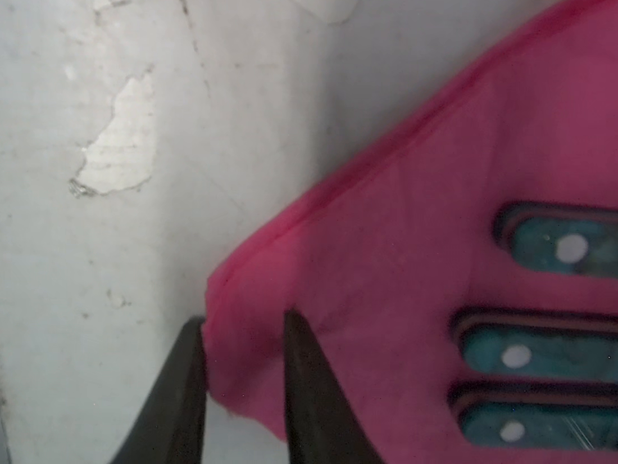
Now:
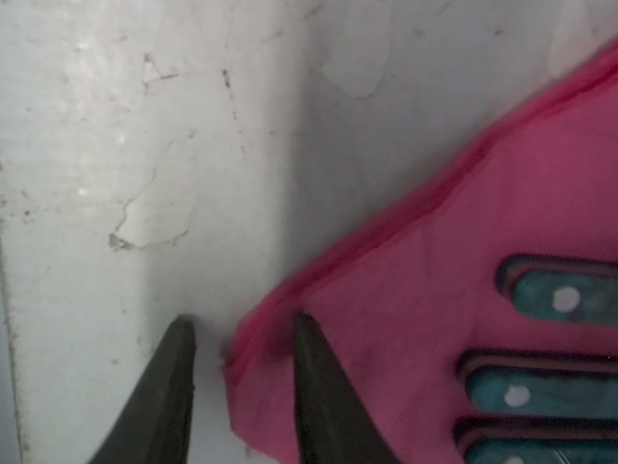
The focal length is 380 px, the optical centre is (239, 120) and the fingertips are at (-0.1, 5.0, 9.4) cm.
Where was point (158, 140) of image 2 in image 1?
[114, 75]
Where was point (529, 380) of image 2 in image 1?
[530, 339]
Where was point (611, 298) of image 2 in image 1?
out of view
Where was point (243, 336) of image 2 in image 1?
[216, 290]
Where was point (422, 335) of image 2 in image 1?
[406, 285]
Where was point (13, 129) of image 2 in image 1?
out of view
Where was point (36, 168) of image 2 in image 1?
out of view
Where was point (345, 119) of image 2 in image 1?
[318, 48]
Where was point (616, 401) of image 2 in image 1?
out of view
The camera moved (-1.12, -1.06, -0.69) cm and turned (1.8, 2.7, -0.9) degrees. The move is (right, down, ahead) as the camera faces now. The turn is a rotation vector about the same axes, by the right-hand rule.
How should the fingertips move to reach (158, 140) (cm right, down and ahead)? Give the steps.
Match in image 1: (114, 75)
Lens distortion: small
With the camera's turn undone = (114, 75) rotated by (-1.8, -2.7, 0.9) degrees = (95, 84)
Shift in x = 95 - 158 = -63 px
Pixels from centre = 95 - 239 = -144 px
Depth = (focal length * move right - pixels from centre * move ahead) / shift = (380 * (-1.12) - (-144) * (-0.69)) / (-63) = (-425.6 - 99.36) / (-63) = -524.96 / (-63) = 8.3 cm
Right of the camera = (x - centre x) * depth / focal length = (158 - 239) * 8.3 / 380 = -1.8 cm
Down from the camera = (y - centre y) * depth / focal length = (140 - 120) * 8.3 / 380 = 0.4 cm
From the fingertips = (right, down, depth) - fingertips = (-1.8, 0.4, 8.3) - (-0.1, 5.0, 9.4) = (-1.7, -4.6, -1.1) cm
Would the fingertips close on that exact spot? no
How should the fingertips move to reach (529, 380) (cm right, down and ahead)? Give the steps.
Match in image 1: (530, 339)
Lens distortion: small, but non-square pixels can throw off triangulation
Depth by eye: about 9.5 cm
Right of the camera: about 7.3 cm
Down from the camera: about 6.1 cm
From the fingertips = (right, down, depth) - fingertips = (7.3, 6.1, 9.5) - (-0.1, 5.0, 9.4) = (7.4, 1.1, 0.1) cm
Would the fingertips close on that exact spot? no
